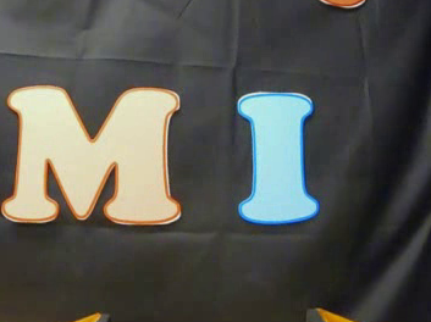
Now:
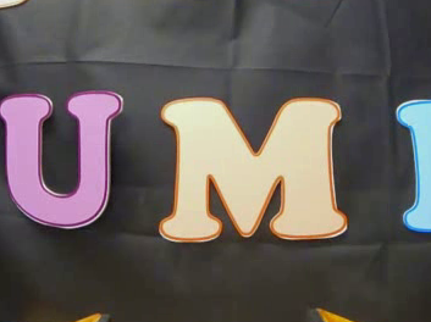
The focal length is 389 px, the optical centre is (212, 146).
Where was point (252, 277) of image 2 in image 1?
[90, 259]
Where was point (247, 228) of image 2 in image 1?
[82, 211]
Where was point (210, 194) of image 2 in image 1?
[48, 177]
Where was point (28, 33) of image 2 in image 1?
out of view
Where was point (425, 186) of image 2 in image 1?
[263, 177]
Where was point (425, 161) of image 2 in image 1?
[264, 153]
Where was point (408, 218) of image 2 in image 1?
[244, 209]
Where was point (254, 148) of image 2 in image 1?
[91, 134]
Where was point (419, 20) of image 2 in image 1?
[275, 13]
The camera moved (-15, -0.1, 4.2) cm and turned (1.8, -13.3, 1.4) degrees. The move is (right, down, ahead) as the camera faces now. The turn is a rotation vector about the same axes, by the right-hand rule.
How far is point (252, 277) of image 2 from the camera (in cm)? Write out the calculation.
Match in image 1: (90, 259)
Lens distortion: too large to triangulate
Estimated depth ≈ 71.7 cm
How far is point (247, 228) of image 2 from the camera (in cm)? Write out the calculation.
Match in image 1: (82, 211)
Lens distortion: too large to triangulate
Estimated depth ≈ 72.7 cm
